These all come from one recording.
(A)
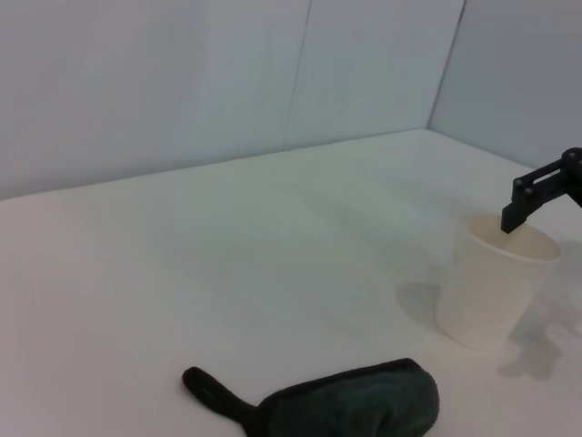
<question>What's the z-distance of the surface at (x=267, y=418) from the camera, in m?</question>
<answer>0.287</answer>
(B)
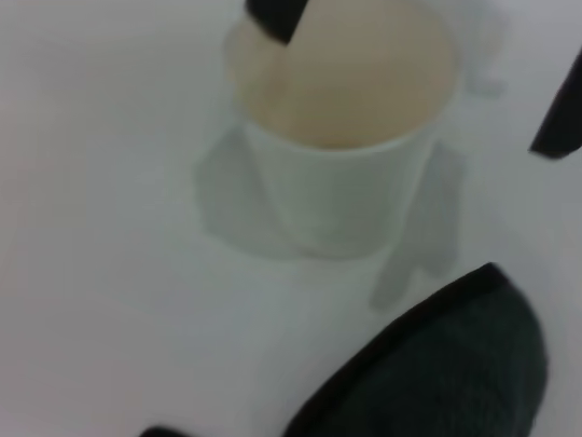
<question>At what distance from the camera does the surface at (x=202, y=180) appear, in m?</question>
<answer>0.271</answer>
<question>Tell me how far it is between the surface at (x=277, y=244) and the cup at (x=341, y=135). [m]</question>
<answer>0.050</answer>
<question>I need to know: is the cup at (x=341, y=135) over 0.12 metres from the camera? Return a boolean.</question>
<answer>True</answer>
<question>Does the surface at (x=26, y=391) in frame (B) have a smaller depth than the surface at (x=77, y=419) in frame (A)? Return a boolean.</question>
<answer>True</answer>
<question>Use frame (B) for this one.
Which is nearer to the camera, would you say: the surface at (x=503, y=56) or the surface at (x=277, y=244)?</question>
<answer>surface at (x=277, y=244)</answer>
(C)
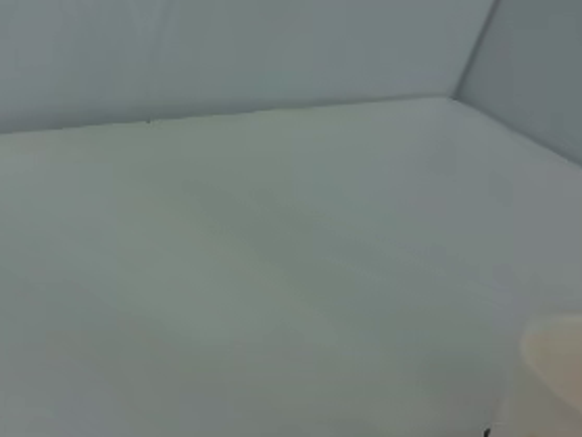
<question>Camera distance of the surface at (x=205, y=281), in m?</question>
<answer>0.547</answer>
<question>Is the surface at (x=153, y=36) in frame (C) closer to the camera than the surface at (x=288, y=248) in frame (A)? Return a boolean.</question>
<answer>False</answer>
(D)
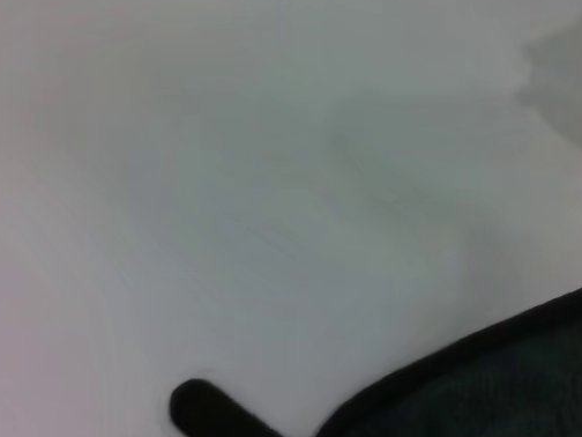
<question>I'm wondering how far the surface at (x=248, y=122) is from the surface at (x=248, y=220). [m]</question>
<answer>0.046</answer>
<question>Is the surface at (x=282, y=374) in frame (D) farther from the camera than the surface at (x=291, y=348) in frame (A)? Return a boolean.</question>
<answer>False</answer>
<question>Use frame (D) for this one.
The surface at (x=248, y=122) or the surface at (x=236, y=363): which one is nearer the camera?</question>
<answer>surface at (x=236, y=363)</answer>
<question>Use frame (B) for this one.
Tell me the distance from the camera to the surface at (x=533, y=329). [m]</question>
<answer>0.226</answer>
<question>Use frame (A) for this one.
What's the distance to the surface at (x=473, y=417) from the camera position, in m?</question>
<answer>0.329</answer>
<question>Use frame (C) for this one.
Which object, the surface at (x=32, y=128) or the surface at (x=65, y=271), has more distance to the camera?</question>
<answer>surface at (x=32, y=128)</answer>
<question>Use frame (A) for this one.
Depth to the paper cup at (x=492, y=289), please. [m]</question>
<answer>0.365</answer>
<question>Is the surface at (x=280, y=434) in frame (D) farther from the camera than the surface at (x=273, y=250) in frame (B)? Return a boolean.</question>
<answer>False</answer>
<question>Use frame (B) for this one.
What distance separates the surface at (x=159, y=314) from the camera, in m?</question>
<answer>0.241</answer>
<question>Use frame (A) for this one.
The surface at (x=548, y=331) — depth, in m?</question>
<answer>0.439</answer>
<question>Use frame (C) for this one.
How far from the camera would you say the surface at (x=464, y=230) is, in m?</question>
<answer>0.734</answer>
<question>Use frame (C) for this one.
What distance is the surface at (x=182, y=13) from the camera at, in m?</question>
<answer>0.680</answer>
